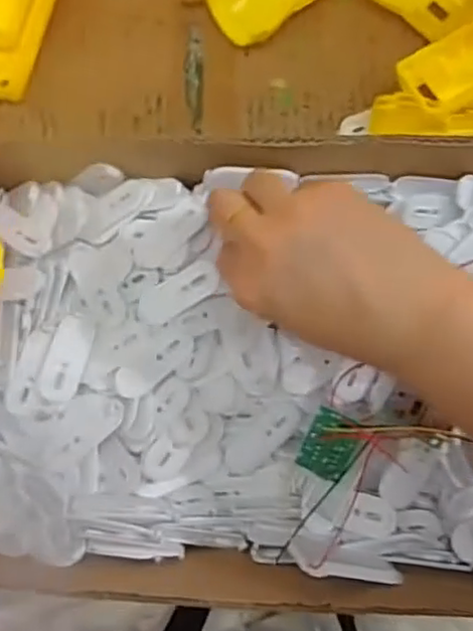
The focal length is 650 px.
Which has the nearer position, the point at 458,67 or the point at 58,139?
the point at 458,67

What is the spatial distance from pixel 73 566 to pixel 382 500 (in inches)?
6.45

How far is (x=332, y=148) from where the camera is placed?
1.077ft

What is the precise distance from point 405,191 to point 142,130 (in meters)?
0.177

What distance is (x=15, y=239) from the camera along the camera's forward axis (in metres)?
0.364

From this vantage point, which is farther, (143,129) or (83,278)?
(143,129)

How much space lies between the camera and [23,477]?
1.142 ft

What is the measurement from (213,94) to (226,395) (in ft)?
0.662

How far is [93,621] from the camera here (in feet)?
1.395

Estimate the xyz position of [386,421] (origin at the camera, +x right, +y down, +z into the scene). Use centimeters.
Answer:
(7.8, 5.5, 33.6)

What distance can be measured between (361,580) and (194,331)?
0.515 ft

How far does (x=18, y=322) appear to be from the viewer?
1.185 feet

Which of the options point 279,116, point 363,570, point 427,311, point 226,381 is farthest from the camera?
point 279,116

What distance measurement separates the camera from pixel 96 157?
1.379ft

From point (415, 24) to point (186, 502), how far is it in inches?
12.91

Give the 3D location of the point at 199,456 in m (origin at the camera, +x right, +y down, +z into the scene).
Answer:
(-0.020, 0.077, 0.357)

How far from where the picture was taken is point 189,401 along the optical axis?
1.179ft

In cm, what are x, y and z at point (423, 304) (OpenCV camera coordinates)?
(7.4, -0.4, 25.6)

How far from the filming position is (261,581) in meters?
0.330

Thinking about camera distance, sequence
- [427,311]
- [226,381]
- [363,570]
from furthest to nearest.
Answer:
1. [226,381]
2. [363,570]
3. [427,311]

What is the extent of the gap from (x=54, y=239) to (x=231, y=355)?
0.118 m

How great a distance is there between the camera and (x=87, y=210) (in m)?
0.367

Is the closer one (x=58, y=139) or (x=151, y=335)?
(x=151, y=335)
